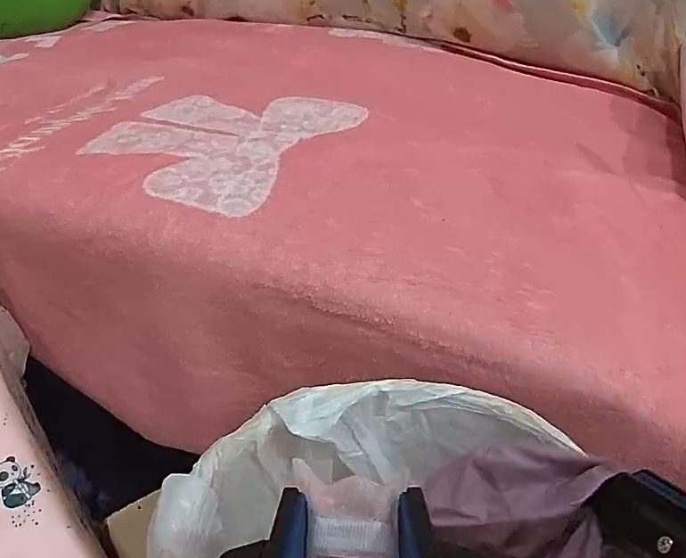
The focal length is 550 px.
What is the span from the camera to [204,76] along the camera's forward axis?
67.0 centimetres

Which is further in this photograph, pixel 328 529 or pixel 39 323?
pixel 39 323

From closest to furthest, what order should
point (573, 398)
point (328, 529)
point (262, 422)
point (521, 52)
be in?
point (328, 529), point (262, 422), point (573, 398), point (521, 52)

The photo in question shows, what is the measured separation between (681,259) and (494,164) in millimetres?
201

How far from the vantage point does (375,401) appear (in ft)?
1.027

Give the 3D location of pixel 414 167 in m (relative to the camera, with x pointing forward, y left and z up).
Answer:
(0.494, -0.065, 0.103)

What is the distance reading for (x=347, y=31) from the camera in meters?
0.918

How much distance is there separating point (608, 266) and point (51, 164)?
49.2 centimetres

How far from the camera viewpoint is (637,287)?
389 millimetres

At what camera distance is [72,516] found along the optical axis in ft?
0.821

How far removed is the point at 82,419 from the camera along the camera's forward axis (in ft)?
1.823

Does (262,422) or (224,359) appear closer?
(262,422)

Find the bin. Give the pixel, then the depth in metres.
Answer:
(200, 484), 0.244 metres

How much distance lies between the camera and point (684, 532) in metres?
0.112

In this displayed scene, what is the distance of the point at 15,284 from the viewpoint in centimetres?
48.6

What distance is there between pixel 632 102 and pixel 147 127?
718mm

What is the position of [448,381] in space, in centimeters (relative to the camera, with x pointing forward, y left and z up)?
(35.1, -6.9, -6.7)

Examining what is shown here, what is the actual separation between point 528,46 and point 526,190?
47.8 centimetres
